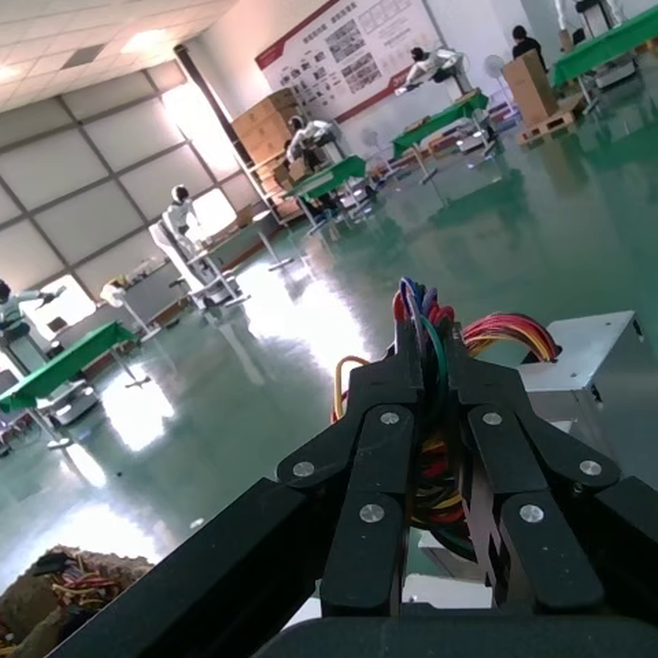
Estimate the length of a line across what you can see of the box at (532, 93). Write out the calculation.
Actual span ≈ 73.0 cm
Edge pixels: (518, 58), (544, 120)
Span in pixels = √((544 − 518)² + (120 − 58)²) = 67 px
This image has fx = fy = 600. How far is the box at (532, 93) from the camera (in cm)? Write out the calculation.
Distance from the camera = focal length × actual span / span in pixels = 600 × 73.0 / 67 = 653.7 cm
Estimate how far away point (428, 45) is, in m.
8.336
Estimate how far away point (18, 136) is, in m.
7.778
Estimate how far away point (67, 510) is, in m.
3.955
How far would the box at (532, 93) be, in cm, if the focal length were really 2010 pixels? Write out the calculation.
Distance from the camera = focal length × actual span / span in pixels = 2010 × 73.0 / 67 = 2190.0 cm
